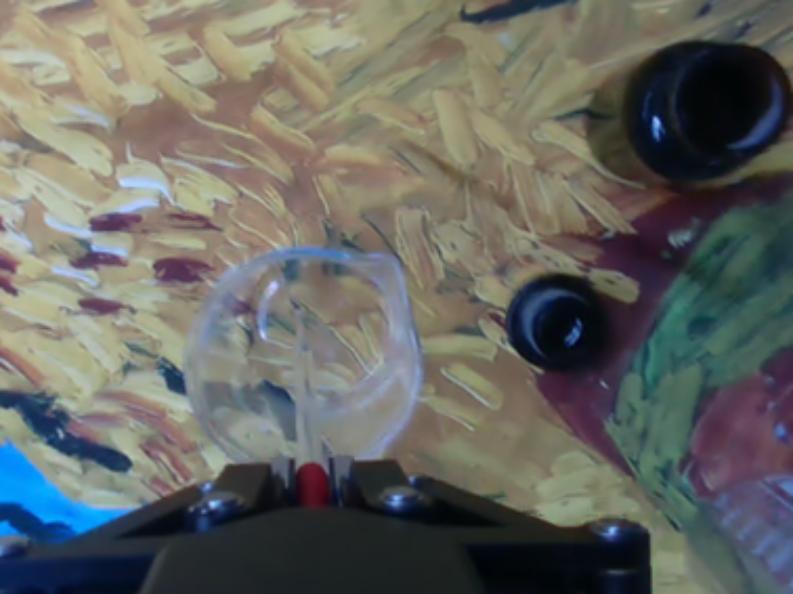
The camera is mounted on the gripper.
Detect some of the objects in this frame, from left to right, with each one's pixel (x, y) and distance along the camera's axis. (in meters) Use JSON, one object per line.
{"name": "clear plastic cup", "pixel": [298, 353], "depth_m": 0.445}
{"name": "black bottle cap", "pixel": [556, 322], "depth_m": 0.421}

